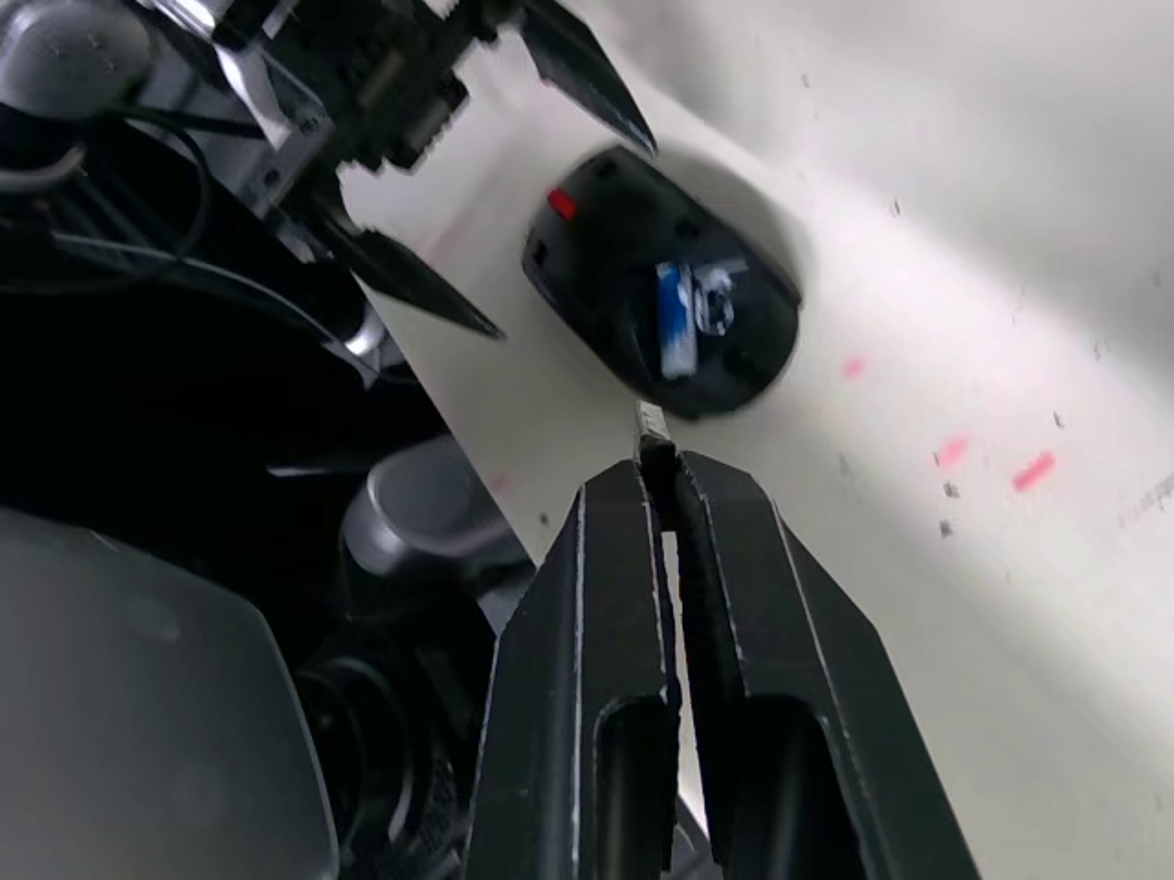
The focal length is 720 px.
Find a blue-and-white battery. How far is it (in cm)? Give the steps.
Location: (674, 279)
Opposite edges: (672, 264), (679, 375)
Span in the image = √((679 − 672)² + (375 − 264)²) = 111 px
Actual span ≈ 3.4 cm
Distance from the camera = focal length × actual span / span in the image = 720 × 3.4 / 111 = 22.1 cm
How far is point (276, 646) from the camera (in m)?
0.296
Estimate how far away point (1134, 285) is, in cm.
17.5
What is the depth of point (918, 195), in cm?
20.5
